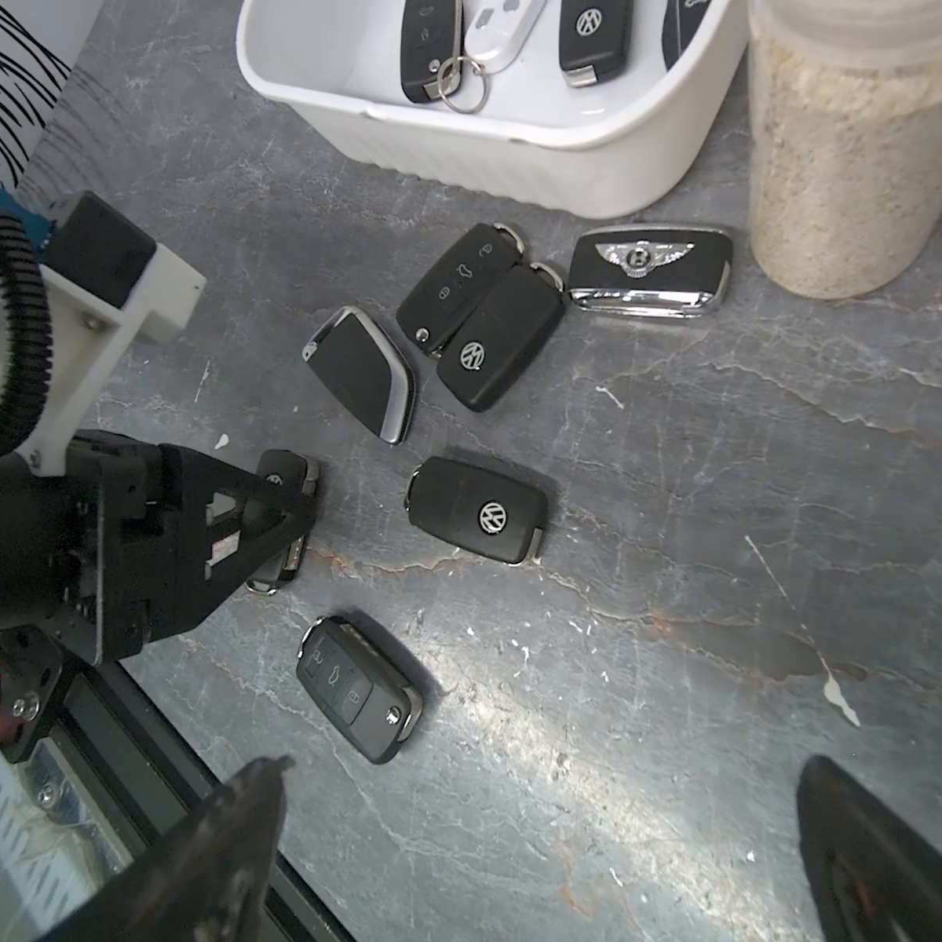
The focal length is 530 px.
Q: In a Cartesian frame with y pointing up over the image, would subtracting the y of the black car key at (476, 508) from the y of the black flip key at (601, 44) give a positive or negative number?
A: positive
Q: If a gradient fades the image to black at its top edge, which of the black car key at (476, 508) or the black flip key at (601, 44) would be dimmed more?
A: the black flip key
